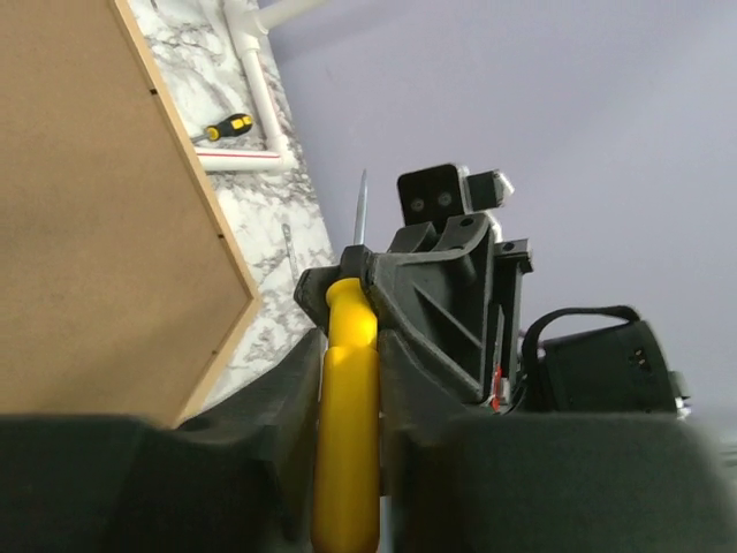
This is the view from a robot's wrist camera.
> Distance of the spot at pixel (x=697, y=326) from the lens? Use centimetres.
Around 70.8 cm
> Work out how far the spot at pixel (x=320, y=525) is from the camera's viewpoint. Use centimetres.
Around 10.5 cm
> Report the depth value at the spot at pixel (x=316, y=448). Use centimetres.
Around 11.9 cm
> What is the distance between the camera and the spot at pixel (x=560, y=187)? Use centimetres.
Around 71.4 cm
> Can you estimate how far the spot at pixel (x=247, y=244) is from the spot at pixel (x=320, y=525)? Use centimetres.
Around 48.1 cm
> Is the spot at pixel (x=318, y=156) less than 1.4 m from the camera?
Yes
